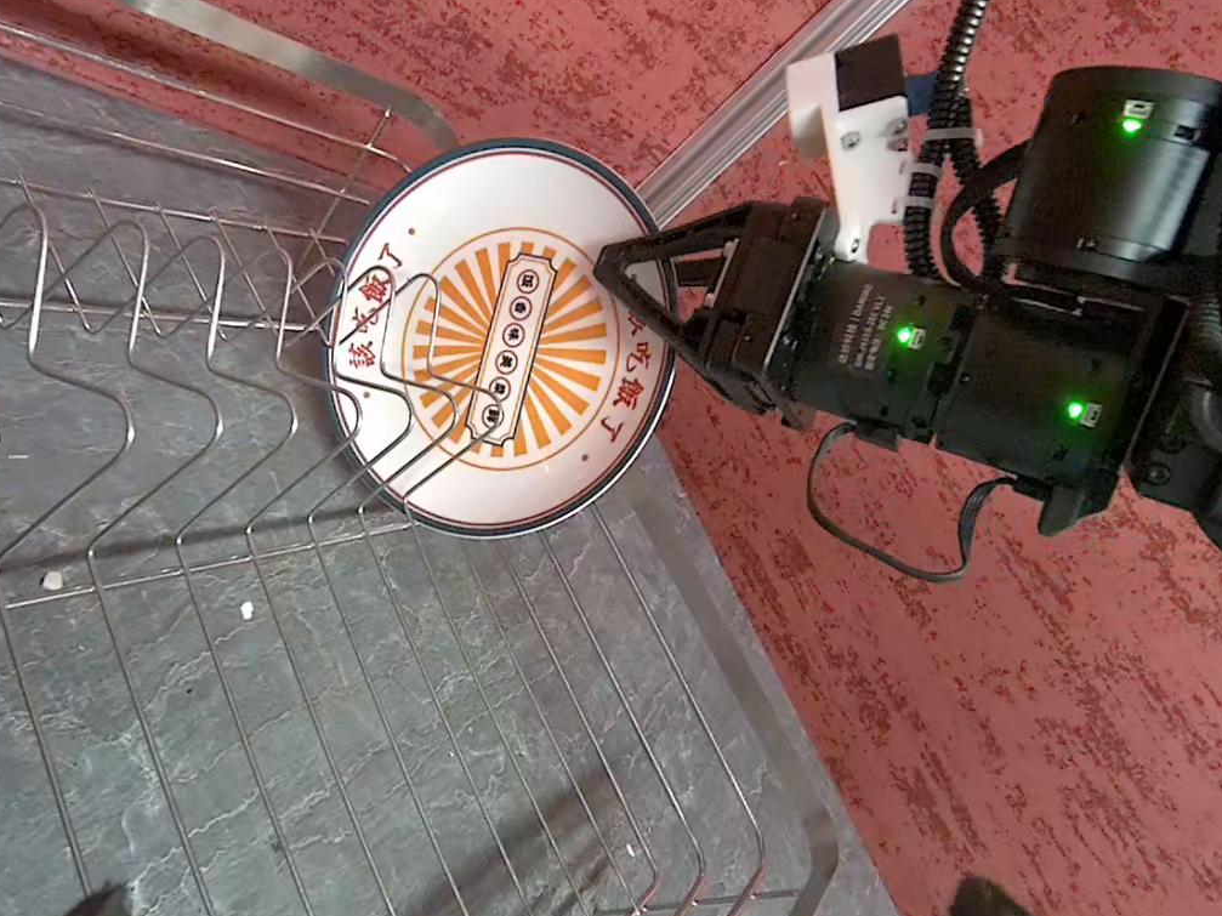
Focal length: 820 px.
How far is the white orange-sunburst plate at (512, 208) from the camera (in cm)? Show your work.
Actual size: about 17.8 cm
Edges: (467, 147), (525, 530)
Size in pixels = sqrt((525 - 467)^2 + (530 - 147)^2) = 387 px
Depth = focal length * actual size / size in pixels = 820 * 17.8 / 387 = 37.7 cm
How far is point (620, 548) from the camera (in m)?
0.58
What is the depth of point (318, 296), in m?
0.48
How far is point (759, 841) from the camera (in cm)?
50.9
